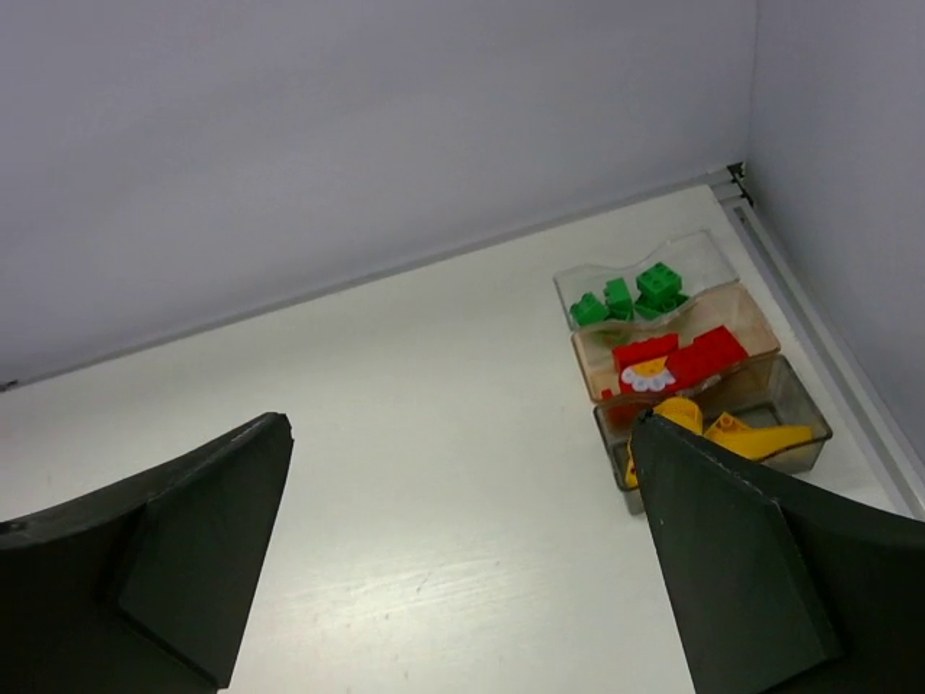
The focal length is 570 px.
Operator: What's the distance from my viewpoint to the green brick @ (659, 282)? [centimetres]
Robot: It's 56.1cm away.
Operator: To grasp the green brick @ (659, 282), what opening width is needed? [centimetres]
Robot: Close to 3.9cm.
